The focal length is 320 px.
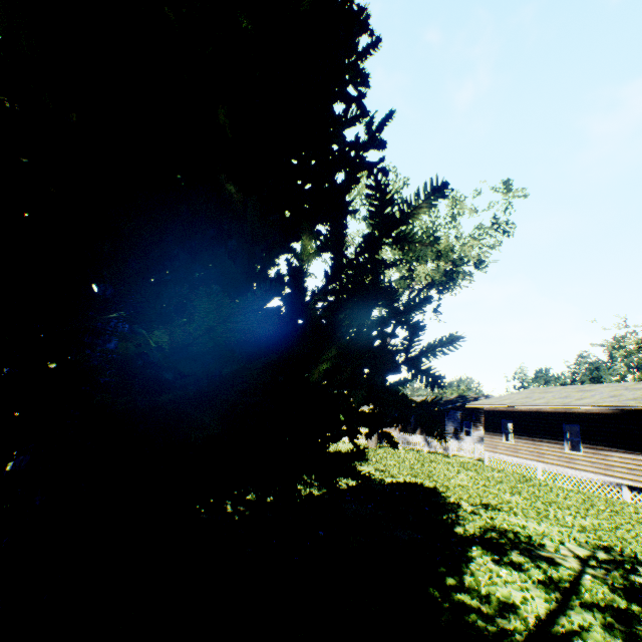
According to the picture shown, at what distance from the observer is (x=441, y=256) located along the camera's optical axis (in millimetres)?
25547

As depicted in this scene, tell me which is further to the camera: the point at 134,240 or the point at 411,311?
the point at 134,240

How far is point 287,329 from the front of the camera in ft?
5.56

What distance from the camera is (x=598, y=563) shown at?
22.3ft

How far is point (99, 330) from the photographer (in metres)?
2.47

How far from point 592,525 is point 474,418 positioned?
26.5 metres

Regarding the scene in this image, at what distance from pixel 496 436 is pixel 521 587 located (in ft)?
73.0

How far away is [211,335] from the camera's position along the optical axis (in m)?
1.61

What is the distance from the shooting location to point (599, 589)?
5.54 metres

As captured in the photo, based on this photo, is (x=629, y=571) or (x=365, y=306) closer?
(x=365, y=306)

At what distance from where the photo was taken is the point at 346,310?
1.39 m

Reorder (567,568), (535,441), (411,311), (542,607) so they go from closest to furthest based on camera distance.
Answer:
(411,311)
(542,607)
(567,568)
(535,441)

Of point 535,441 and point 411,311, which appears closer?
point 411,311

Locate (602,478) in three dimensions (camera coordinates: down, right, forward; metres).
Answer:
(8.21, 14.61, 16.67)

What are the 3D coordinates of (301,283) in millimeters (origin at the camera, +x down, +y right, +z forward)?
(-179, -93, 1528)

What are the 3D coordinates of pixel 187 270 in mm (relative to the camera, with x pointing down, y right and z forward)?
(-435, -1150, 2756)

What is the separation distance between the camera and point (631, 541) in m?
8.75

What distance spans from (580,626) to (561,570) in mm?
2467

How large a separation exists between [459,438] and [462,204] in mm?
23642

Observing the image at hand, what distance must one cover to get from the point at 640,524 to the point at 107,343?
651 inches

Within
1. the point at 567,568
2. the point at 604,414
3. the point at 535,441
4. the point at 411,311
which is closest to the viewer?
the point at 411,311

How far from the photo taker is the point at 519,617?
4.21 meters

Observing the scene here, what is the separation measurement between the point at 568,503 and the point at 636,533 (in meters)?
3.18
